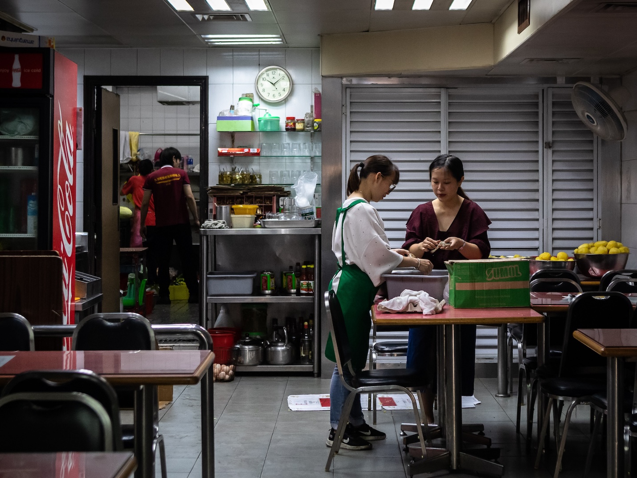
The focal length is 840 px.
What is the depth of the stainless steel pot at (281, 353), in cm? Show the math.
Edges: (265, 352), (294, 352)
Real size ≈ 25.7 cm
Size in the image = 294 − 265 = 29 px
Distance = focal length × real size ÷ size in the image = 840 × 25.7 ÷ 29 = 744.4 cm
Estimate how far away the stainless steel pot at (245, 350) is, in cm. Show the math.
Edges: (232, 351), (262, 351)
Real size ≈ 27.4 cm
Size in the image = 262 − 232 = 30 px
Distance = focal length × real size ÷ size in the image = 840 × 27.4 ÷ 30 = 767.2 cm
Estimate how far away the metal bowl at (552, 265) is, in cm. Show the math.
Edges: (529, 267), (575, 263)
Real size ≈ 35.8 cm
Size in the image = √((575 − 529)² + (267 − 263)²) = 46 px
Distance = focal length × real size ÷ size in the image = 840 × 35.8 ÷ 46 = 653.7 cm
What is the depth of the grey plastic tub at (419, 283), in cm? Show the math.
Edges: (381, 277), (448, 279)
Real size ≈ 36.8 cm
Size in the image = √((448 − 381)² + (279 − 277)²) = 67 px
Distance = focal length × real size ÷ size in the image = 840 × 36.8 ÷ 67 = 461.4 cm
